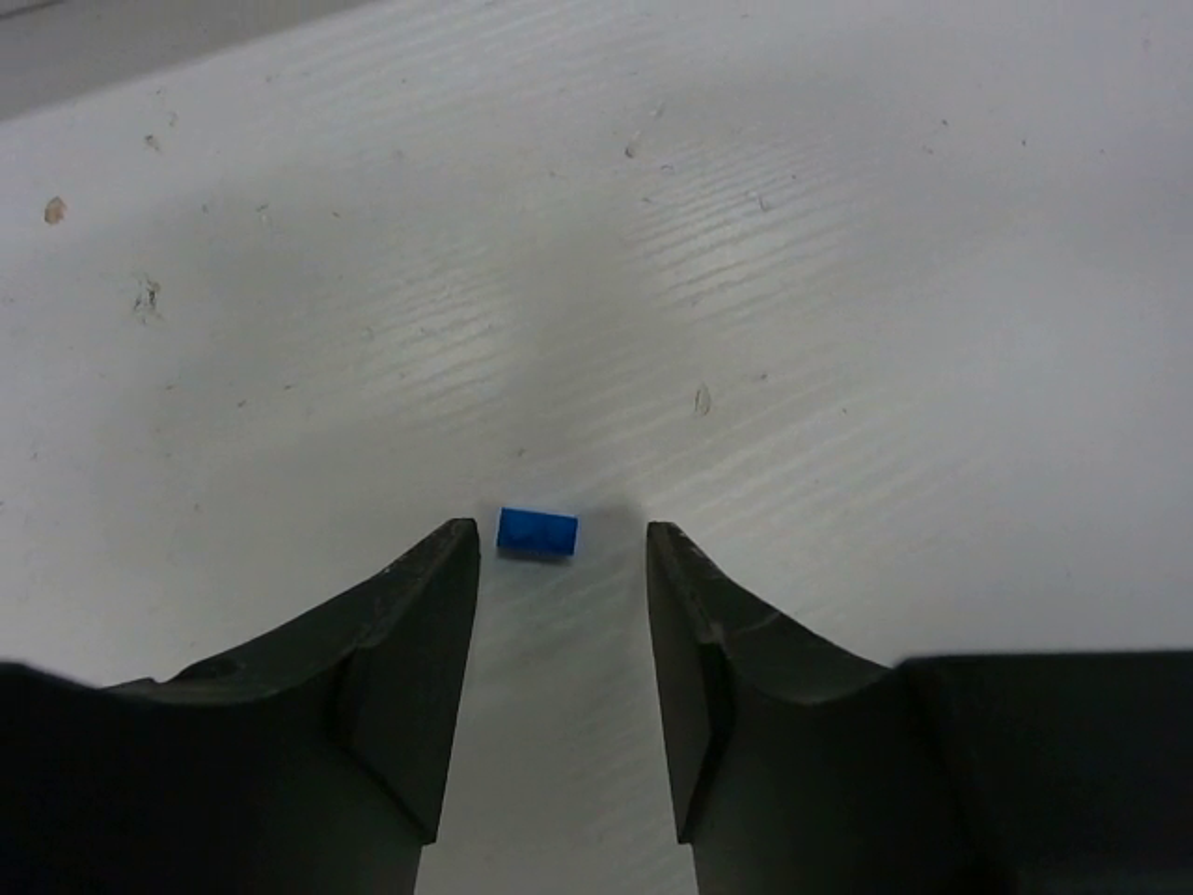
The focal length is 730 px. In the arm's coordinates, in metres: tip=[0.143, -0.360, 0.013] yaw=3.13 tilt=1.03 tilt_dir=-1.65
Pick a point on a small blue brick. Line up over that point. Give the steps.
Small blue brick: pixel (524, 530)
Going straight down, the gripper lands at: (572, 537)
Error right in the image ≈ -0.010 m
Error up in the image ≈ 0.001 m
Image right, in the arm's axes = (cos(yaw), sin(yaw)) = (cos(3.13), sin(3.13)) = (-1.000, 0.012)
Image up, in the arm's axes = (-sin(yaw), cos(yaw)) = (-0.012, -1.000)
Move = error right × image right + error up × image up = -0.010 × (-1.000, 0.012) + 0.001 × (-0.012, -1.000) = (0.010, -0.001) m
New position = tip + move = (0.143, -0.360) + (0.010, -0.001) = (0.153, -0.361) m
Distance to move = √(0.010² + (-0.001)²) = 0.010 m
Lined up to begin with (within 0.02 m)? 0.010 < 0.02, so yes
